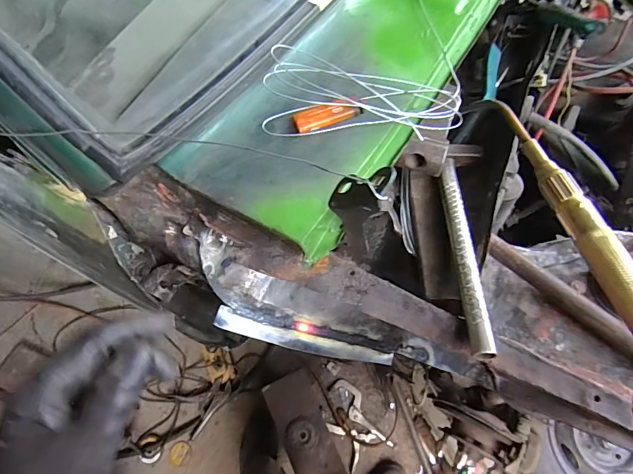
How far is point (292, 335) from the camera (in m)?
0.458
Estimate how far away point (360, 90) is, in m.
0.404
